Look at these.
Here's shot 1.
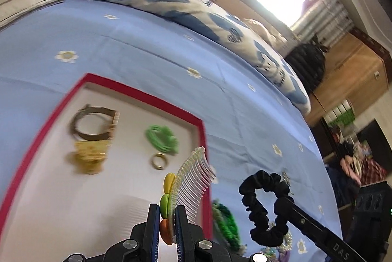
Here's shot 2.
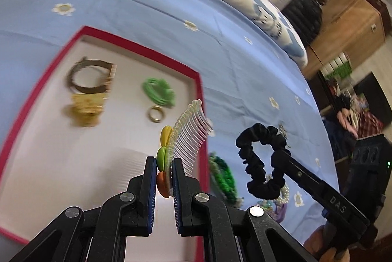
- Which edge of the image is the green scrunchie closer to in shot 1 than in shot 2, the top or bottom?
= bottom
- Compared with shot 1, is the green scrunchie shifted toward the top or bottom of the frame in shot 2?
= top
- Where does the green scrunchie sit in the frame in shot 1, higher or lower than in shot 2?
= lower
